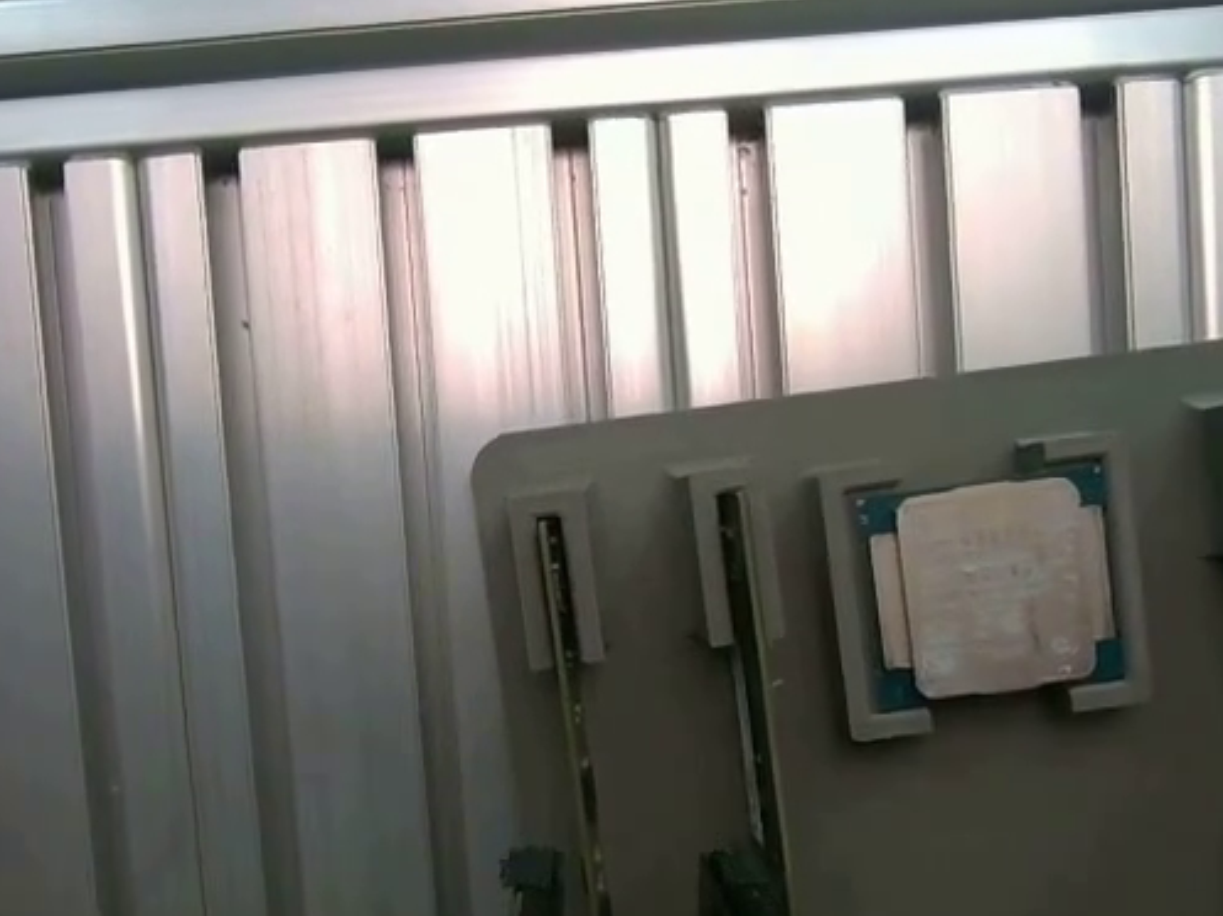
Do you know how wide the square silver processor near [1000, 574] is?
That'd be about 0.047 m.
Say the depth of the square silver processor near [1000, 574].
About 0.200 m.
